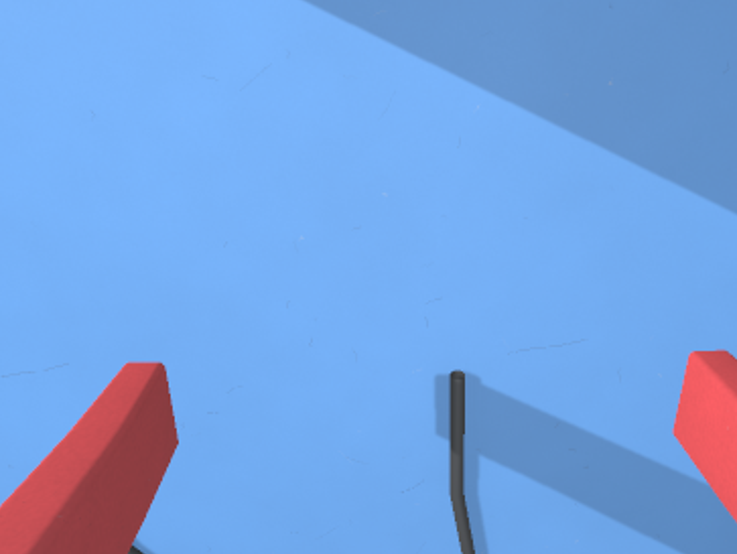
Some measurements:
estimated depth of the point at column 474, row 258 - 155mm
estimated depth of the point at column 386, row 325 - 166mm
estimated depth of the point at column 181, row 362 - 175mm
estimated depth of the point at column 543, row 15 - 126mm
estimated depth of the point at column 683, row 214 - 146mm
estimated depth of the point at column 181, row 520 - 206mm
